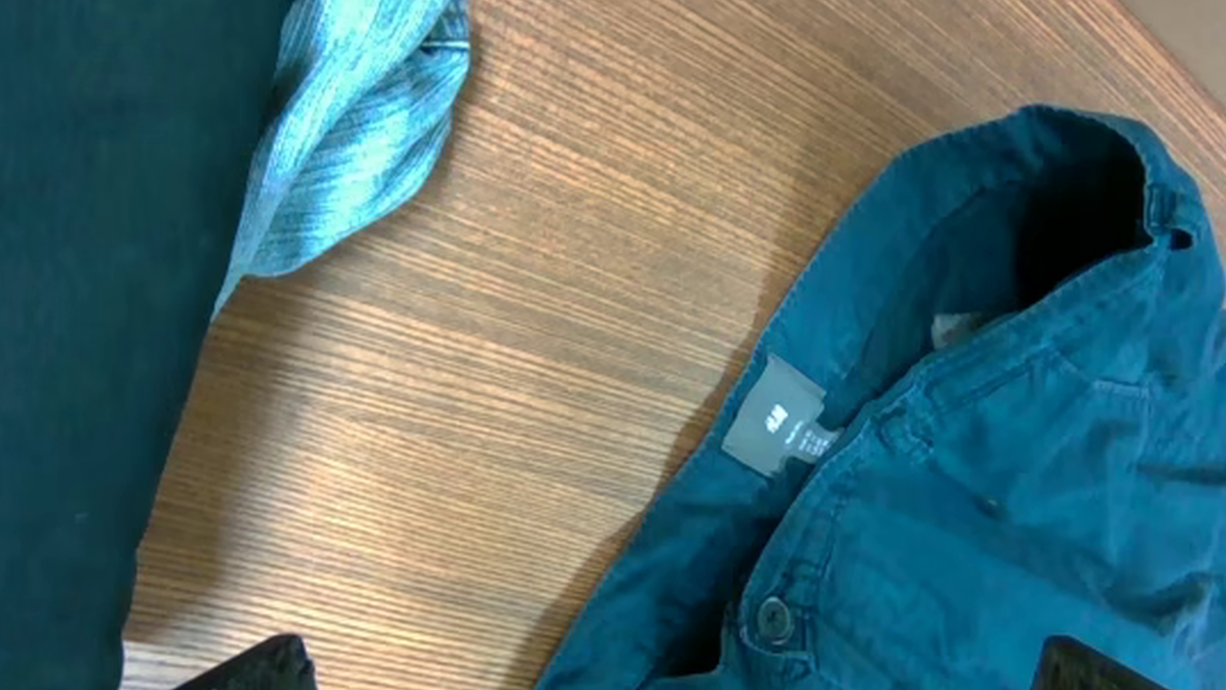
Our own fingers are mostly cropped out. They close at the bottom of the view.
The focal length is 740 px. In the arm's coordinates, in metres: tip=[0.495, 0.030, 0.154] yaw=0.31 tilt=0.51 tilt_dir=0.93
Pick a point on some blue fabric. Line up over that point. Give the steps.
Blue fabric: pixel (375, 51)
Spot straight below the gripper: (470, 432)
Offset right in the picture: about -0.026 m
Offset up in the picture: about 0.104 m
Picture right, in the arm's axes = (cos(yaw), sin(yaw)) = (cos(0.31), sin(0.31)) = (0.952, 0.305)
Picture up, in the arm's axes = (-sin(yaw), cos(yaw)) = (-0.305, 0.952)
Move = offset right * picture right + offset up * picture up = -0.026 * (0.952, 0.305) + 0.104 * (-0.305, 0.952) = (-0.056, 0.091) m
New position = tip + move = (0.495, 0.030) + (-0.056, 0.091) = (0.439, 0.121) m
Length of the move = sqrt((-0.056)^2 + 0.091^2) = 0.107 m
Already lined up (within 0.02 m)? 0.107 >= 0.02, so no
